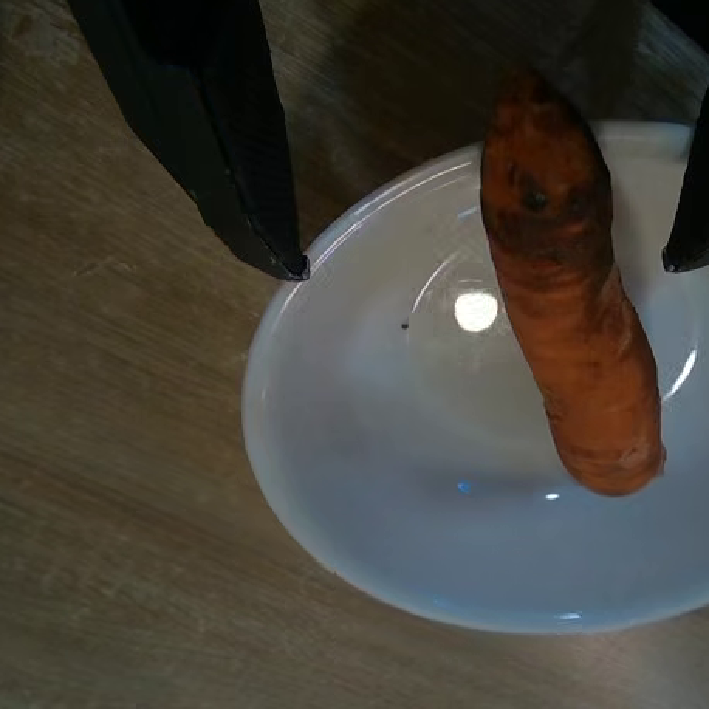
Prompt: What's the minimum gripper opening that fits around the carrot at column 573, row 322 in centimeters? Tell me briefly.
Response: It measures about 2.2 cm.

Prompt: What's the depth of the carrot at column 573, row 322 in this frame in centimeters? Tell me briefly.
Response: Maybe 11.9 cm.

